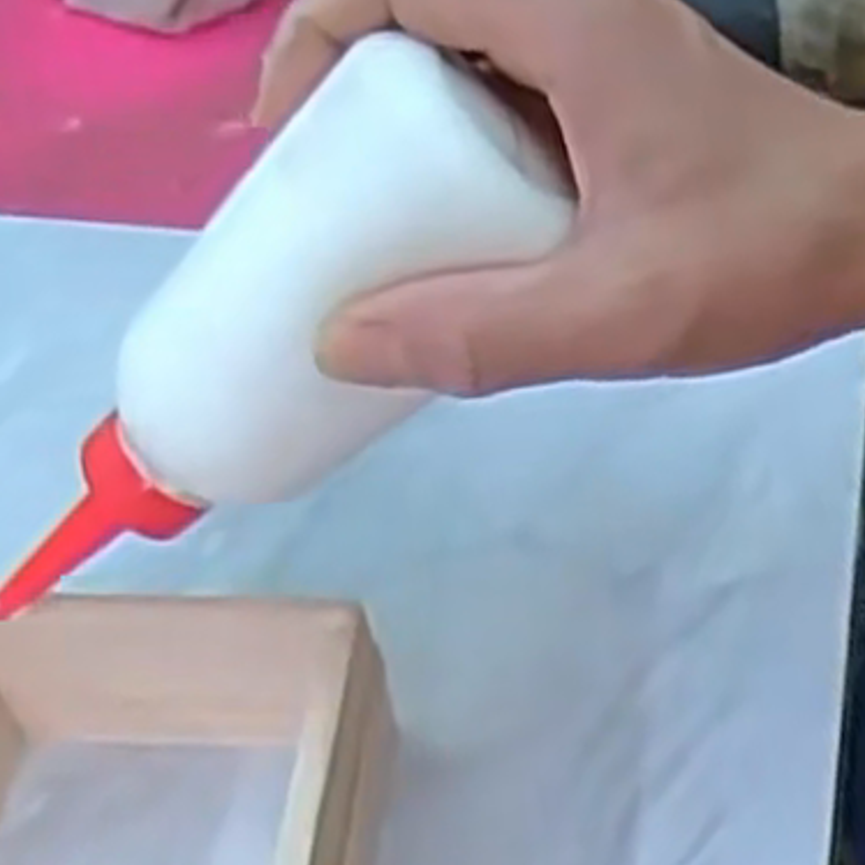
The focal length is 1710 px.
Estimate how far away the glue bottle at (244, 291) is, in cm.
35.3
